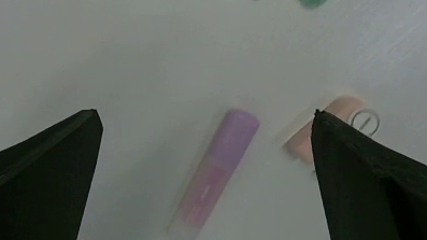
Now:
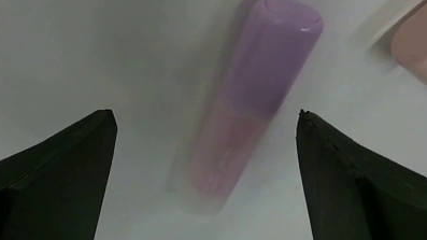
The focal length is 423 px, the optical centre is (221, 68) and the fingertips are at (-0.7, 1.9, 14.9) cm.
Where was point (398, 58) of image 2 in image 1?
[296, 154]
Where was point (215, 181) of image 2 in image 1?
[196, 211]
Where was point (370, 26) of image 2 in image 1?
[280, 136]
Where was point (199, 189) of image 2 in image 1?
[183, 220]
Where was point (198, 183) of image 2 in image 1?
[183, 217]
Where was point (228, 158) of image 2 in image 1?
[207, 193]
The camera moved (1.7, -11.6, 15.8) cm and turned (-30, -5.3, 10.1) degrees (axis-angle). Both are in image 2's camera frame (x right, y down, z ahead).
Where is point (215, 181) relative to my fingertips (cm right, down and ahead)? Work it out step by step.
Same point in image 1: (196, 211)
Lens distortion: small
Corrected for the turn = (196, 211) rotated by (30, 5.3, -10.1) degrees = (241, -17)
Parallax in y = -17 - 181 = -198 px
Pixels from centre = -17 - 68 = -85 px
Depth = (focal length · move down - pixels from centre · move ahead) / parallax = (423 · (-11.6) - (-85) · 15.8) / (-198) = (-4906.8 - (-1343)) / (-198) = -3563.8 / (-198) = 18.0 cm
Right of the camera = (x - centre x) · depth / focal length = (215 - 221) · 18.0 / 423 = -0.3 cm
Down from the camera = (y - centre y) · depth / focal length = (181 - 68) · 18.0 / 423 = 4.8 cm
Offset = (right, down, depth) - fingertips = (-0.3, 4.8, 18.0) - (-0.7, 1.9, 14.9) = (0.4, 2.9, 3.1) cm
Is that point where the fingertips would close? no
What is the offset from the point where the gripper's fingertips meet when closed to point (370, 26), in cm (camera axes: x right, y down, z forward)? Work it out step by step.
Same point in image 1: (280, 136)
Lens distortion: small
Corrected for the turn = (280, 136) rotated by (30, 5.3, -10.1) degrees = (317, -110)
Parallax in y = -110 - 26 = -136 px
Pixels from centre = -110 - 68 = -178 px
Depth = (focal length · move down - pixels from centre · move ahead) / parallax = (423 · (-11.6) - (-178) · 15.8) / (-136) = (-4906.8 - (-2812.4)) / (-136) = -2094.4 / (-136) = 15.4 cm
Right of the camera = (x - centre x) · depth / focal length = (370 - 221) · 15.4 / 423 = 5.4 cm
Down from the camera = (y - centre y) · depth / focal length = (26 - 68) · 15.4 / 423 = -1.5 cm
Offset = (right, down, depth) - fingertips = (5.4, -1.5, 15.4) - (-0.7, 1.9, 14.9) = (6.1, -3.4, 0.5) cm
Is that point where the fingertips would close? no
